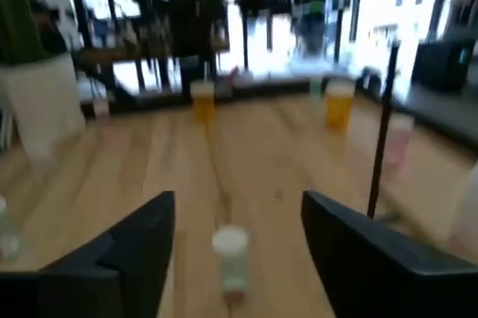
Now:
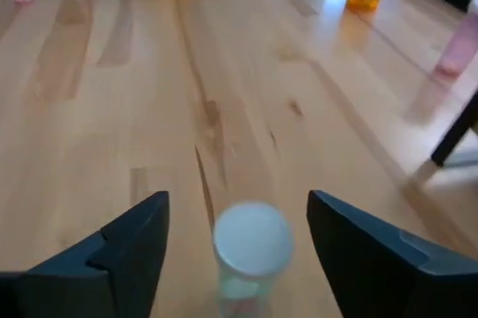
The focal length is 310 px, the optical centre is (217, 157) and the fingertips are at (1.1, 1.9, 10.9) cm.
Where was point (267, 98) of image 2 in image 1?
[262, 189]
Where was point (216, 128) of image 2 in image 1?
[228, 209]
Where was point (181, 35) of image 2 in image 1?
[208, 151]
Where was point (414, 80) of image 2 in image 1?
[367, 173]
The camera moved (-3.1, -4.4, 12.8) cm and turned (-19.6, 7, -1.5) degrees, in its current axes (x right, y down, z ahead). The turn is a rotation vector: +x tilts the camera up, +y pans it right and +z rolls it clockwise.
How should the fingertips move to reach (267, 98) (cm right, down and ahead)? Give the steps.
In image 1: (262, 189)
Lens distortion: small
Corrected for the turn = (262, 189) rotated by (19.6, -7, 1.5) degrees = (225, 82)
Disparity in x = 225 - 267 = -42 px
Pixels from centre = 225 - 217 = 8 px
Depth = (focal length * move right - pixels from centre * move ahead) / disparity = (310 * (-3.1) - 8 * 12.8) / (-42) = (-961 - 102.4) / (-42) = -1063.4 / (-42) = 25.3 cm
Right of the camera = (x - centre x) * depth / focal length = (267 - 217) * 25.3 / 310 = 4.1 cm
Down from the camera = (y - centre y) * depth / focal length = (98 - 157) * 25.3 / 310 = -4.8 cm
Offset = (right, down, depth) - fingertips = (4.1, -4.8, 25.3) - (1.1, 1.9, 10.9) = (3.0, -6.7, 14.4) cm
Between the fingers? no
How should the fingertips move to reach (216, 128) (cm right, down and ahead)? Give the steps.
In image 1: (228, 209)
Lens distortion: small
Corrected for the turn = (228, 209) rotated by (19.6, -7, 1.5) degrees = (190, 102)
Disparity in x = 190 - 216 = -26 px
Pixels from centre = 190 - 217 = -27 px
Depth = (focal length * move right - pixels from centre * move ahead) / disparity = (310 * (-3.1) - (-27) * 12.8) / (-26) = (-961 - (-345.6)) / (-26) = -615.4 / (-26) = 23.7 cm
Right of the camera = (x - centre x) * depth / focal length = (216 - 217) * 23.7 / 310 = -0.1 cm
Down from the camera = (y - centre y) * depth / focal length = (128 - 157) * 23.7 / 310 = -2.2 cm
Offset = (right, down, depth) - fingertips = (-0.1, -2.2, 23.7) - (1.1, 1.9, 10.9) = (-1.2, -4.1, 12.8) cm
Between the fingers? no
